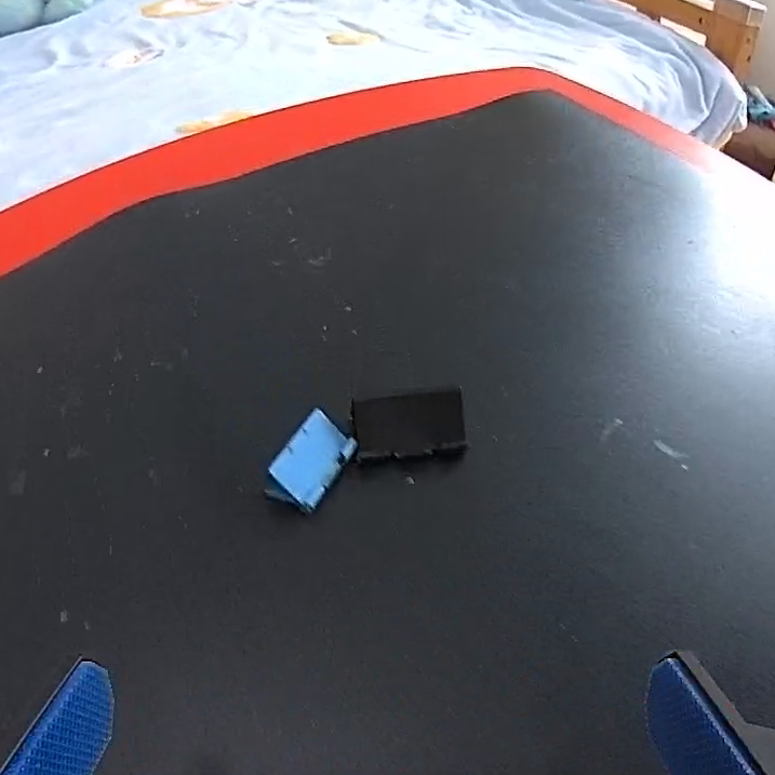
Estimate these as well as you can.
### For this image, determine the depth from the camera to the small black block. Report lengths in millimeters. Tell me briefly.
236 millimetres, roughly.

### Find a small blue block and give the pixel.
(307, 463)

